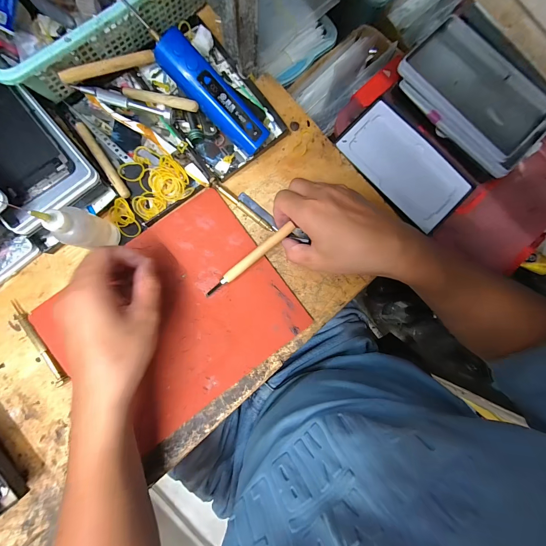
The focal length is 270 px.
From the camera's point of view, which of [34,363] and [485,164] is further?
[485,164]

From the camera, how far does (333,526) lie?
0.758ft

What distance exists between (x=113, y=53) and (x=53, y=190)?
165 mm

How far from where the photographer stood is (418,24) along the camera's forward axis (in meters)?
0.43

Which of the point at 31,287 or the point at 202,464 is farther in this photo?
the point at 202,464

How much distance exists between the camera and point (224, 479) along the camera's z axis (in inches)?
16.37

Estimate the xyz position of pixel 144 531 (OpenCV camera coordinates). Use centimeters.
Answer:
(-11.7, 23.6, 24.7)

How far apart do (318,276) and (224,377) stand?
0.535 ft

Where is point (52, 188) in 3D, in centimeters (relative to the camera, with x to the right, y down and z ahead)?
(-23.3, -8.9, 28.6)

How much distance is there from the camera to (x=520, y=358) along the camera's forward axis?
264 mm

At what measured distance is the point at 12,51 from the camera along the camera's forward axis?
282mm

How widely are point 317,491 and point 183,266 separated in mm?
276

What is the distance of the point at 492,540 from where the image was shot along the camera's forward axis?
15.8 cm

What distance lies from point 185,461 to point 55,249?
35.5 centimetres

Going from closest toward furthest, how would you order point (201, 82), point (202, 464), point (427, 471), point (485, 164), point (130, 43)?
point (427, 471) → point (201, 82) → point (130, 43) → point (485, 164) → point (202, 464)

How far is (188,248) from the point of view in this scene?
31.7 cm

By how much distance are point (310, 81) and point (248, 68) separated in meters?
0.15

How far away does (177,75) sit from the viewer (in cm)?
27.1

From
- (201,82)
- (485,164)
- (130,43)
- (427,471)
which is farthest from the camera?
(485,164)

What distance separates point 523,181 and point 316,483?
47.6 cm

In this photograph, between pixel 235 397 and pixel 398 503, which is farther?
pixel 235 397

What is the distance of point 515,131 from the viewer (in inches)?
13.39

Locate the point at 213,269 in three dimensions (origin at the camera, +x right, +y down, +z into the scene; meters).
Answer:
(-0.070, -0.004, 0.319)
